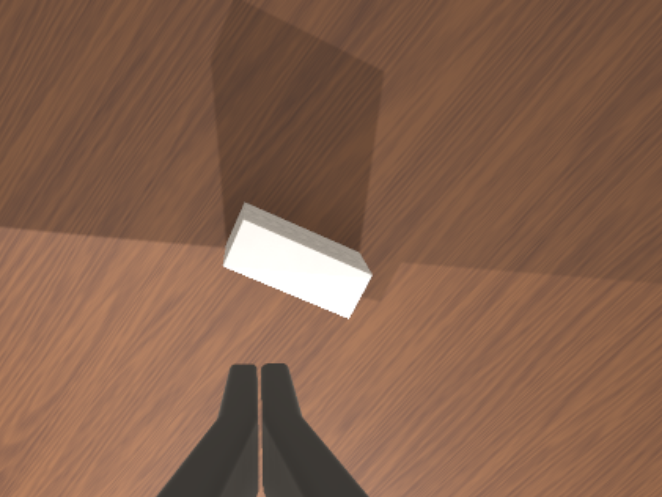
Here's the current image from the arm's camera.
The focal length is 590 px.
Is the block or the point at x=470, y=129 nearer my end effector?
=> The block
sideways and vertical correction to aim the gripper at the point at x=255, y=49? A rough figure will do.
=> 0.00 m to the left; 0.12 m up
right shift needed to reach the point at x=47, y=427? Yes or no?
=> No
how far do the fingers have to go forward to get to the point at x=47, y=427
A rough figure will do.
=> Around 0.32 m
